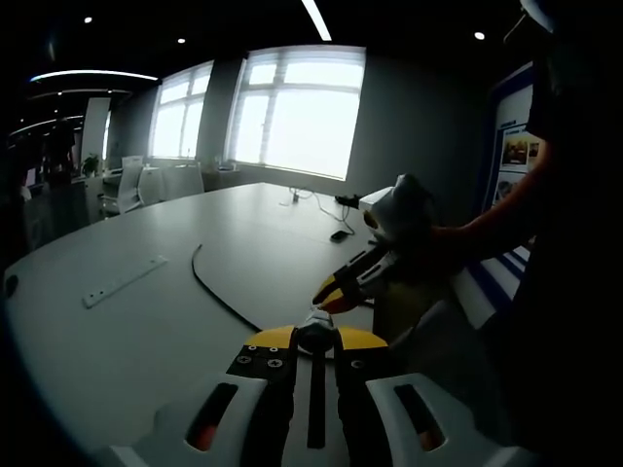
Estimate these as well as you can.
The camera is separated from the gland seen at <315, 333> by 10.7 centimetres.
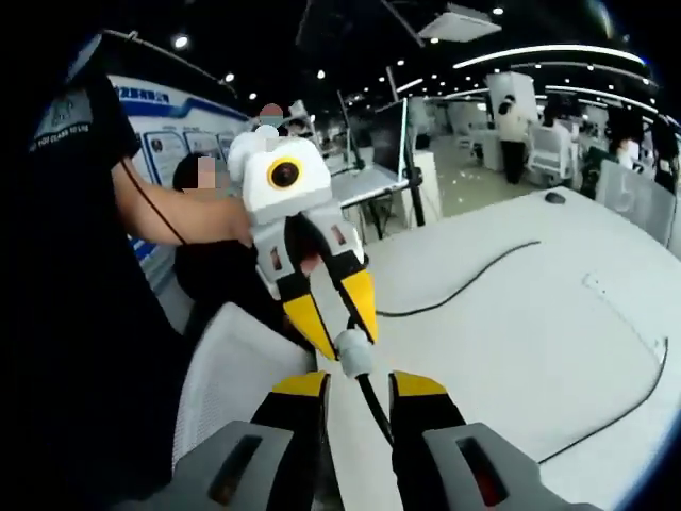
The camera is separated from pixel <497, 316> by 33.1 centimetres.
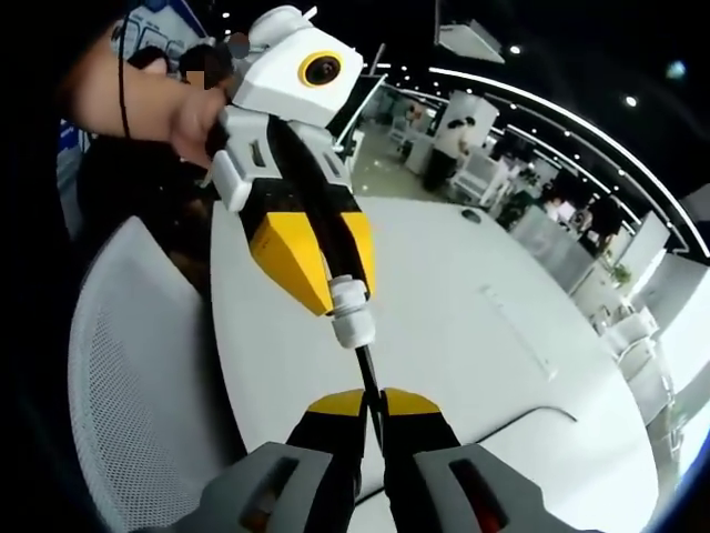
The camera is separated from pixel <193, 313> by 29.4 centimetres.
